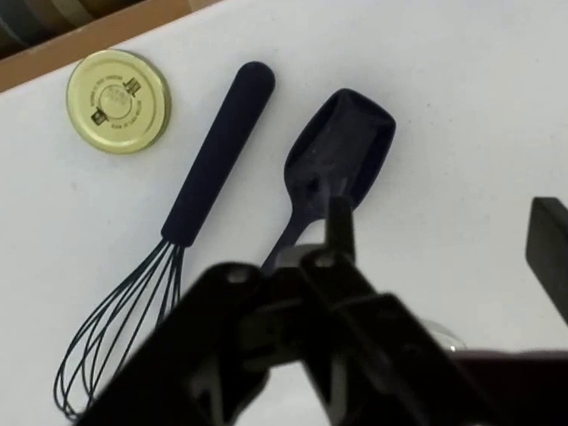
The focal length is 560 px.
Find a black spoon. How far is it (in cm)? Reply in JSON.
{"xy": [340, 150], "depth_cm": 33.3}
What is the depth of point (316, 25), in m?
0.346
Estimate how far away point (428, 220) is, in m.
0.362
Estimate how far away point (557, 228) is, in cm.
14.9
